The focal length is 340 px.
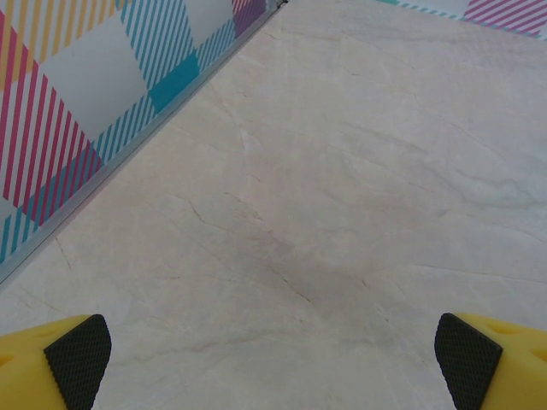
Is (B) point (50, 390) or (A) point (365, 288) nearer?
(B) point (50, 390)

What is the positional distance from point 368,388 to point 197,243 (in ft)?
0.49

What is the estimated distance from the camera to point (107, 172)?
0.35m

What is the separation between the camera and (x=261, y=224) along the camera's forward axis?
0.858ft

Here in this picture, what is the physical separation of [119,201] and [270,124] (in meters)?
0.15

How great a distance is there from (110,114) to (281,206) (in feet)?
0.67

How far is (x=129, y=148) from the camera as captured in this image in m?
0.37

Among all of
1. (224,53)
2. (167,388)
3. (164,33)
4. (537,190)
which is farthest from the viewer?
(224,53)

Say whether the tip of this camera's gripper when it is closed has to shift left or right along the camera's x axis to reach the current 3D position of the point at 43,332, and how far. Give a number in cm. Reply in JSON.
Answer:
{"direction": "left", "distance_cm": 5.5}

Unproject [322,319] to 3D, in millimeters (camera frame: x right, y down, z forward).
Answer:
(36, 75, 221)

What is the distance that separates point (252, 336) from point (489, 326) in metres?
0.16

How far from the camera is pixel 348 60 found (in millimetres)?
371

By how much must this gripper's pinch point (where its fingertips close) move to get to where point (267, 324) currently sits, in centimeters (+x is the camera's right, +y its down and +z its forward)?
(-0.1, 4.3, 12.8)

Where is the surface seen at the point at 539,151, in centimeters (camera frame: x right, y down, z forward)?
(24.0, -4.8, 29.4)

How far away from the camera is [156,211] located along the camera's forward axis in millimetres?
270

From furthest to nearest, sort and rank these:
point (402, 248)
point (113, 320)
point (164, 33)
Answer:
1. point (164, 33)
2. point (402, 248)
3. point (113, 320)

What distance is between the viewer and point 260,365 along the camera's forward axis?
0.680ft

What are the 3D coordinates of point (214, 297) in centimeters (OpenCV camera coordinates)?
(-3.8, 6.3, 23.1)

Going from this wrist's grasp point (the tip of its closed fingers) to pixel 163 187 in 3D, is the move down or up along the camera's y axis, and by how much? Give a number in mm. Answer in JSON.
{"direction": "up", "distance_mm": 51}

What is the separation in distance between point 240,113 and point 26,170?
0.19 meters

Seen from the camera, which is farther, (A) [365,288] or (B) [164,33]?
(B) [164,33]

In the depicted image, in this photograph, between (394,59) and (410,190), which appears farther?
(394,59)

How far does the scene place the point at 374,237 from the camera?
0.25 m

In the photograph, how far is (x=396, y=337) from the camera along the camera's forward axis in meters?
0.21

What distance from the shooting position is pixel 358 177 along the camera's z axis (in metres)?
0.28

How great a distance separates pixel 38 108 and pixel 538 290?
1.305 ft

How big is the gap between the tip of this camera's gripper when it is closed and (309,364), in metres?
0.13
